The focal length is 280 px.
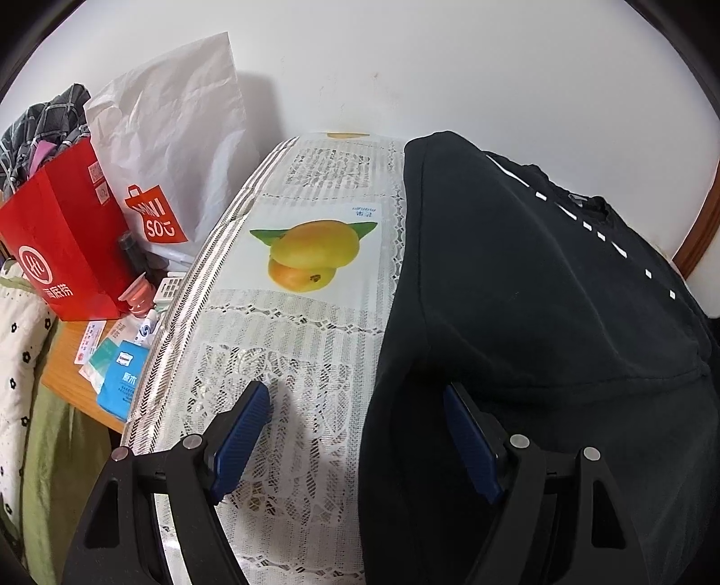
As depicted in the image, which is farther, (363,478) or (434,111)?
(434,111)

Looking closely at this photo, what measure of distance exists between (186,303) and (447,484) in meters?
0.162

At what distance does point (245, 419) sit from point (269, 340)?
1.93 inches

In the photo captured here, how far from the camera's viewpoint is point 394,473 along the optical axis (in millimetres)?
92

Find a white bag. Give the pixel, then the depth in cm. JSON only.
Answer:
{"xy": [176, 148], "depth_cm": 21.8}

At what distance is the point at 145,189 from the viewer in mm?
228

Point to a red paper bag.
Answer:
(59,243)

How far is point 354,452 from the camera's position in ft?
0.336

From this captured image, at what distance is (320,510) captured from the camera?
0.287 feet

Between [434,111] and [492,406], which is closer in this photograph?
[492,406]

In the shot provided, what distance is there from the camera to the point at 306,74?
254 millimetres

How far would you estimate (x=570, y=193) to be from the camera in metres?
0.299

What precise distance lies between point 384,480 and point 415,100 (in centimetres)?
38.6

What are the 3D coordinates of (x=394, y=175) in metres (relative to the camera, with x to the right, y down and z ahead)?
(0.038, -0.128, 0.241)

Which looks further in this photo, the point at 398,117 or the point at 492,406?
the point at 398,117

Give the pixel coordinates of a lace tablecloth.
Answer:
[293, 342]

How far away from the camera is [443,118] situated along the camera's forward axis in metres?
0.287

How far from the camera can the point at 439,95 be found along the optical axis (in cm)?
26.2

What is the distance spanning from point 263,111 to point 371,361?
367 mm

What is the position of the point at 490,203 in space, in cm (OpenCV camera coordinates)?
(10.0, -7.9, 17.6)
